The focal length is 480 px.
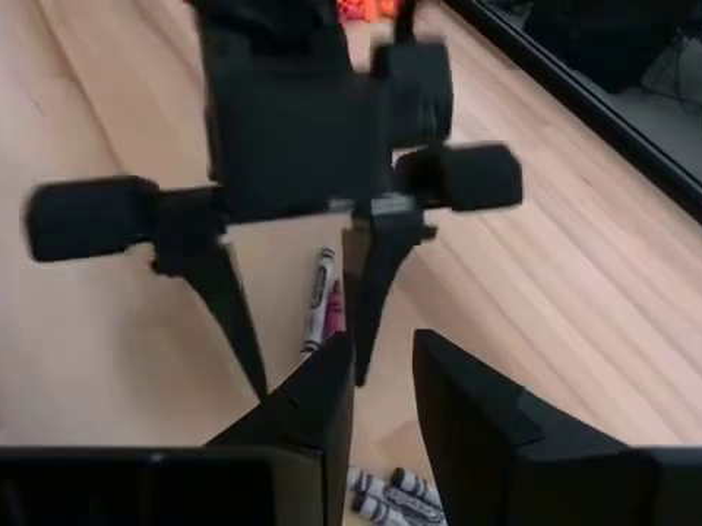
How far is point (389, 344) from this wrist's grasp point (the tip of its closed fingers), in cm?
15.4

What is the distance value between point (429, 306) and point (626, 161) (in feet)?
0.873

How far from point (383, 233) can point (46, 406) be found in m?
0.165

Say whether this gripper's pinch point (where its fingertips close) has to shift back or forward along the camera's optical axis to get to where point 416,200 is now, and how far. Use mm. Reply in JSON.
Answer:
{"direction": "forward", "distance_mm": 87}

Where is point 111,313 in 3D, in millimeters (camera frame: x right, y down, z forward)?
(-120, 25, 235)

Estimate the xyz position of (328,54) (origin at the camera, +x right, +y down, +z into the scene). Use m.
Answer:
(-0.008, -0.074, 0.168)

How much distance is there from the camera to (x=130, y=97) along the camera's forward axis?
12.90 inches

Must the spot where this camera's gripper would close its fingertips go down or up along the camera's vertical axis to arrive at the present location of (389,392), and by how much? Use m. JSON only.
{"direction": "down", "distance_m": 0.047}

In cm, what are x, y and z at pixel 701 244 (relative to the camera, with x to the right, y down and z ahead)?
(27.6, -1.4, 37.5)

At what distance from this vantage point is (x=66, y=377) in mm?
212

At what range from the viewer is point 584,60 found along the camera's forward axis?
7.143ft

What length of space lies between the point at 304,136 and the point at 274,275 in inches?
5.64

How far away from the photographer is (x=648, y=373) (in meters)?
0.289

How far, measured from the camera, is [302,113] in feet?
0.441

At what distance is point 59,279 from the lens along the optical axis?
9.40 inches

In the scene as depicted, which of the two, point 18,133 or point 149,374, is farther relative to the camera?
point 18,133

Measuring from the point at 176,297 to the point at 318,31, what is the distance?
15.0cm

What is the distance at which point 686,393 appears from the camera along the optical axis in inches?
11.27

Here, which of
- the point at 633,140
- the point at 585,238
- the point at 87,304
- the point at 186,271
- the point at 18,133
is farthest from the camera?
the point at 633,140

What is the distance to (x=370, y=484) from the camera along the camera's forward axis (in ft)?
0.683

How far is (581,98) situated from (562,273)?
208 millimetres

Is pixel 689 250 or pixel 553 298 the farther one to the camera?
pixel 689 250

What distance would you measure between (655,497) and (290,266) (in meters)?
0.245

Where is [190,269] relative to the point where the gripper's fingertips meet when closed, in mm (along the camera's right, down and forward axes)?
(-69, -17, 68)

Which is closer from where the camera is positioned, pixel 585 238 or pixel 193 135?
pixel 193 135

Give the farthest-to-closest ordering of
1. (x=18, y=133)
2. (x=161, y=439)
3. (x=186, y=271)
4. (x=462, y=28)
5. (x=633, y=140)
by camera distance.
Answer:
1. (x=462, y=28)
2. (x=633, y=140)
3. (x=18, y=133)
4. (x=161, y=439)
5. (x=186, y=271)

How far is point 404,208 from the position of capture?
19.2 cm
